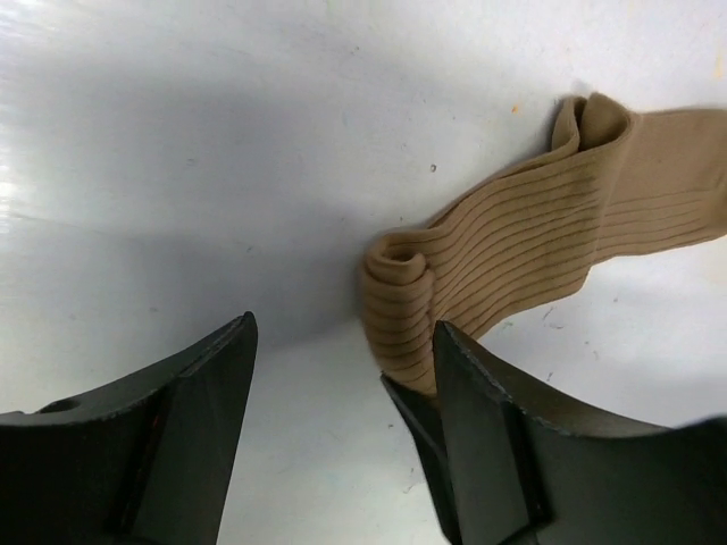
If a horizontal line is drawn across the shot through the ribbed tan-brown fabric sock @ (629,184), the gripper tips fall below it.
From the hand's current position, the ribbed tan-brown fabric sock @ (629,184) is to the right.
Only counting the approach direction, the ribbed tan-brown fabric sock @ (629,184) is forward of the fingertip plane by 0.096 meters.
